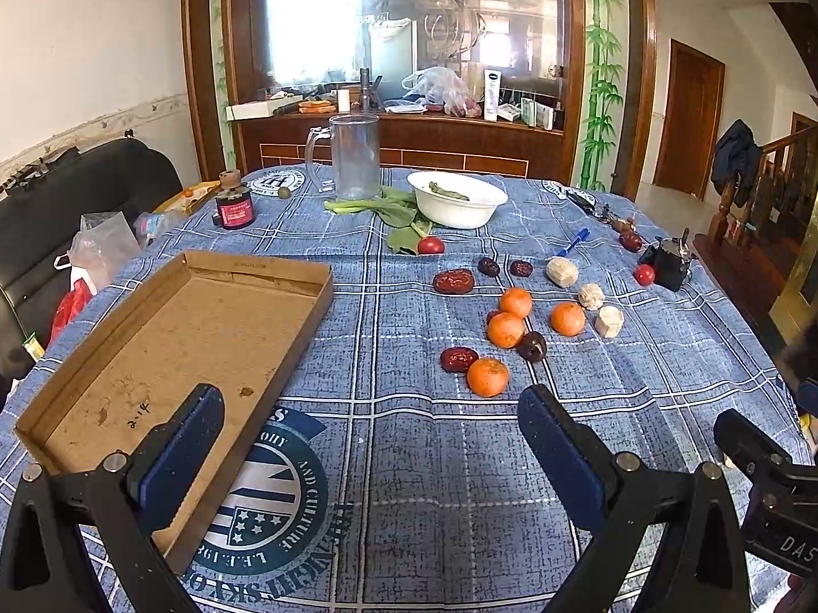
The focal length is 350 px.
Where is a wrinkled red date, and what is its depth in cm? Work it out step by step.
Location: (450, 282)
Edges: (433, 281), (474, 281)
Span in pixels = 474 - 433 = 41 px
Real span ≈ 4.5 cm
Distance = focal length × real span / span in pixels = 350 × 4.5 / 41 = 38.4 cm
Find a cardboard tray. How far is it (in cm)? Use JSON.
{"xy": [233, 322], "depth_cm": 33.3}
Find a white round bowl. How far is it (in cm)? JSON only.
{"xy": [450, 213], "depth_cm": 46.5}
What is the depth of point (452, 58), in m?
1.000
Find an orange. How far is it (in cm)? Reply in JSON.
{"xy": [488, 376], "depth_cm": 24.7}
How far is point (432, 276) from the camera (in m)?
0.398
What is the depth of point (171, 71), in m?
1.290
